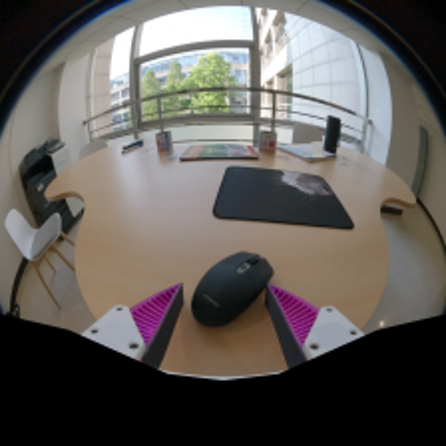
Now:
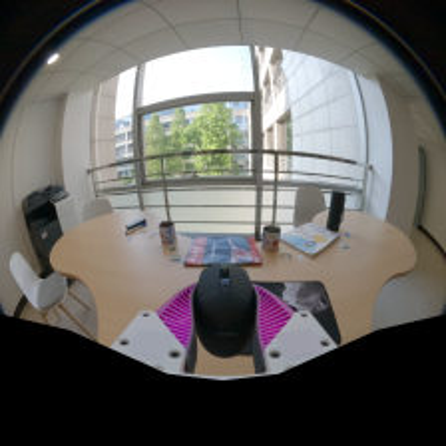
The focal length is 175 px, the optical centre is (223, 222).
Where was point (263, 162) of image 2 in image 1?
[261, 100]
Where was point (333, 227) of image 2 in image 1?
[330, 149]
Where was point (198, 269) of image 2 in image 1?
[193, 163]
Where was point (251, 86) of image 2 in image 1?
[251, 36]
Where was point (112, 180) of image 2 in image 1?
[108, 125]
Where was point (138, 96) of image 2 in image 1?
[136, 48]
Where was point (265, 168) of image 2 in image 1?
[263, 105]
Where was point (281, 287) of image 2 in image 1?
[280, 173]
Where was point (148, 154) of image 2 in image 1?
[144, 97]
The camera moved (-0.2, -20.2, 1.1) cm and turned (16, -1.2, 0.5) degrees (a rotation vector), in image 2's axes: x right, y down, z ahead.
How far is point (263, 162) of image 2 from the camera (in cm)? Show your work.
Same point in image 1: (261, 100)
Lens distortion: too large to triangulate
Estimated depth: about 186.0 cm
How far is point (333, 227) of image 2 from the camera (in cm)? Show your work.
Same point in image 1: (330, 149)
Lens distortion: too large to triangulate
Estimated depth: about 78.3 cm
